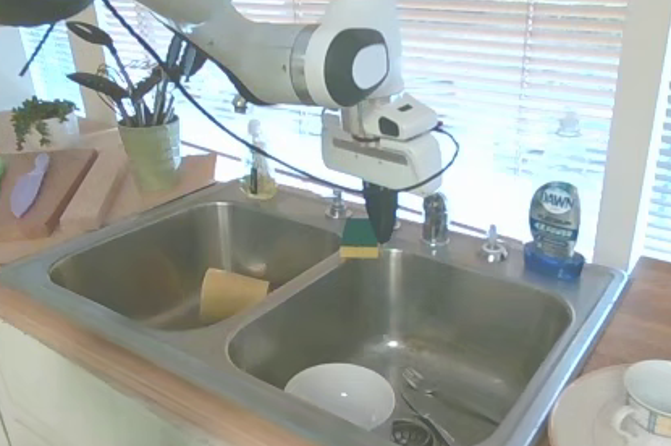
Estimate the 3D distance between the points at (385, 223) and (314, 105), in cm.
22.5
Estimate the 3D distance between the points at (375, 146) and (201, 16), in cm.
33.2
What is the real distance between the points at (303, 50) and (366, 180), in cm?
23.6
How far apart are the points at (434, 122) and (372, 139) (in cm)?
8.3
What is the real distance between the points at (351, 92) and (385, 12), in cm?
11.9
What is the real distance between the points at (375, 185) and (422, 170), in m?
0.105
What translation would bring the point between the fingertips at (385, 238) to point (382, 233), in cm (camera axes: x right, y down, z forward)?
-0.5, -0.7, -1.8
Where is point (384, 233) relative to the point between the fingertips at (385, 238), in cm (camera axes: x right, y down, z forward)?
-0.3, -0.7, -2.1
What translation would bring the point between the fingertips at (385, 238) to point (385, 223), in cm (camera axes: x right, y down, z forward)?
-0.1, -2.0, -3.0
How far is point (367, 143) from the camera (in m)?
0.815
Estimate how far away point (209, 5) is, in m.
0.525
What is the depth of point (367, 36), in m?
0.696
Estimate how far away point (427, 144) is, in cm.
77.8
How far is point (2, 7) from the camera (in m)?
0.347
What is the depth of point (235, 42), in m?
0.700
